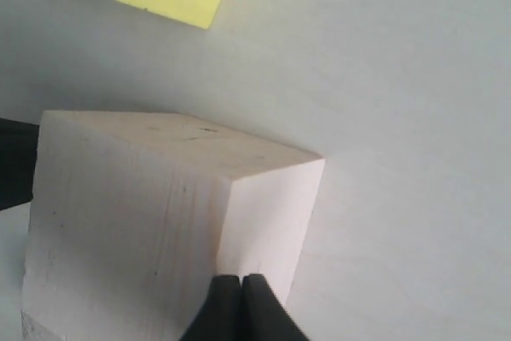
Are my fingertips within 0.094 m of the large pale wood cube near [152, 205]? True or false? True.
left or right of the jaws: the bright yellow cube near [198, 13] From what I can see, left.
Vertical offset of the bright yellow cube near [198, 13] w.r.t. gripper axis, gripper frame. I need it in m. No need to be exact. The bright yellow cube near [198, 13] is 0.08 m up.
Distance from the jaw tips to the bright yellow cube near [198, 13] along the approach axis? I need it in m. No need to be exact. Something like 0.10 m.
